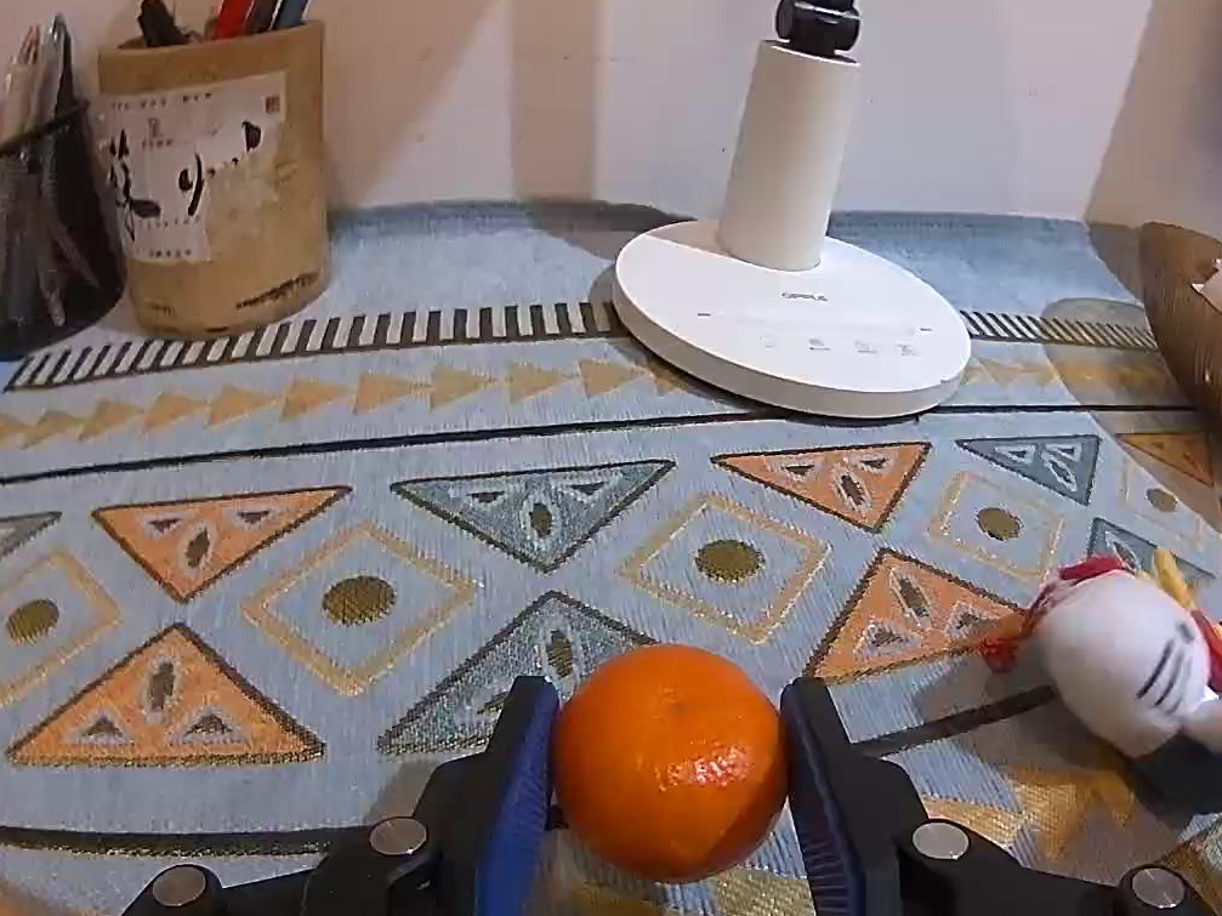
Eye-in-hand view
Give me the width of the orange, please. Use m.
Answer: Approx. 0.034 m.
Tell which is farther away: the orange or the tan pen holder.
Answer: The tan pen holder.
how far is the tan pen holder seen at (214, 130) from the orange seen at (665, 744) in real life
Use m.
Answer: Approx. 0.251 m.
